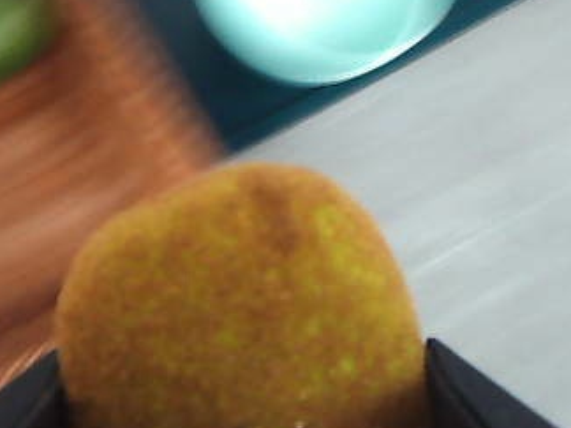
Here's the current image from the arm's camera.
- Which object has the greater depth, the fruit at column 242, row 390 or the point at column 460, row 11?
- the point at column 460, row 11
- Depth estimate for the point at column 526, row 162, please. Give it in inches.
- 18.2 inches
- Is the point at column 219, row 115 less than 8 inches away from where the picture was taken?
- no
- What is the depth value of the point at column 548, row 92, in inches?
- 18.6 inches
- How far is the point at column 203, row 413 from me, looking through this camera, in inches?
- 3.9 inches
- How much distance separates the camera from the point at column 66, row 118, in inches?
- 16.8 inches
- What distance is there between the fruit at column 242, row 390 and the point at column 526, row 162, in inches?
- 15.5 inches
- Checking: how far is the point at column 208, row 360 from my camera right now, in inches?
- 3.9 inches
